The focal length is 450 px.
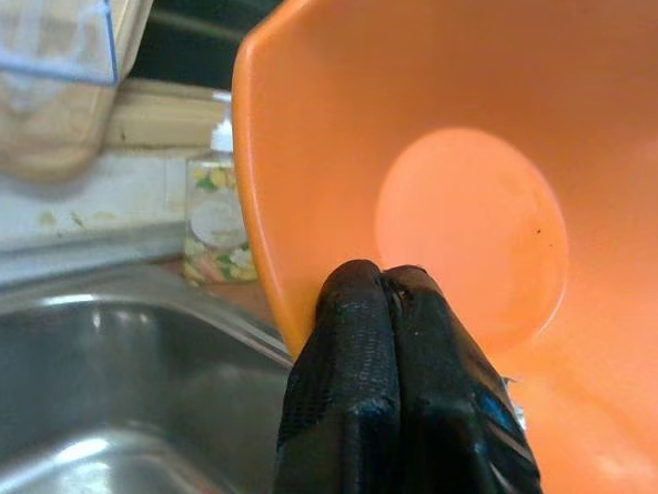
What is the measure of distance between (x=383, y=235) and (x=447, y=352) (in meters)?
0.078

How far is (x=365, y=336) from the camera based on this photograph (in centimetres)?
6.5

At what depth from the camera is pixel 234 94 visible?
92mm

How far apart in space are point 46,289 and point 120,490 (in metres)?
0.182

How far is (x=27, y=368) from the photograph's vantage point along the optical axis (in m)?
0.358

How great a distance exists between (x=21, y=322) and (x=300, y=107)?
0.346 metres

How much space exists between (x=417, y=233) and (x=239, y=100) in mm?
76

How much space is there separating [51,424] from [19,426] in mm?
23

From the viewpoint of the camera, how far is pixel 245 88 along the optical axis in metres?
0.092

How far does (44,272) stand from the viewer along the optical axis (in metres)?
0.400

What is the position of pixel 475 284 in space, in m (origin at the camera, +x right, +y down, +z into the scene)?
(0.051, 0.013, 0.154)

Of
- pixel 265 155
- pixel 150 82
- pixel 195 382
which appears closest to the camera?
pixel 265 155

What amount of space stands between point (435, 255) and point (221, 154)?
1.069 ft

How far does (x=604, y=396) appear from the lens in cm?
15.4

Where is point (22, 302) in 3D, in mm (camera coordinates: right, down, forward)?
(-241, 44, 357)

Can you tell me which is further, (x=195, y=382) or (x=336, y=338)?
(x=195, y=382)

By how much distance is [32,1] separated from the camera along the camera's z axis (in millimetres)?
349

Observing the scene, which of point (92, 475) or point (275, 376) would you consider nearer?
point (275, 376)

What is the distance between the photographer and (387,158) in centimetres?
14.1

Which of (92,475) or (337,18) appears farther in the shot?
(92,475)

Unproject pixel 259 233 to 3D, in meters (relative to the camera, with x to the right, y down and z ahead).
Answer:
(-0.014, -0.003, 0.089)

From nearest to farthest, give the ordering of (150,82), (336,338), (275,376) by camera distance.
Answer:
1. (336,338)
2. (275,376)
3. (150,82)

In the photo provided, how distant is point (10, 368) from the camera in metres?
0.349
